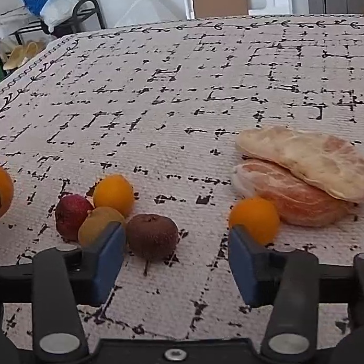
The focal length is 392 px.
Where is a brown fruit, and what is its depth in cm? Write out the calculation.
Pixel: (151, 236)
Edges: (152, 215), (152, 259)
Size in pixels = 259 - 215 = 44 px
Real size ~ 2.2 cm
Distance from the camera = focal length * real size / size in pixels = 392 * 2.2 / 44 = 19.6 cm
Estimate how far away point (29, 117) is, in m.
0.352
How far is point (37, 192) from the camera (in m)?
0.249
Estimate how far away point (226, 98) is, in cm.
29.5
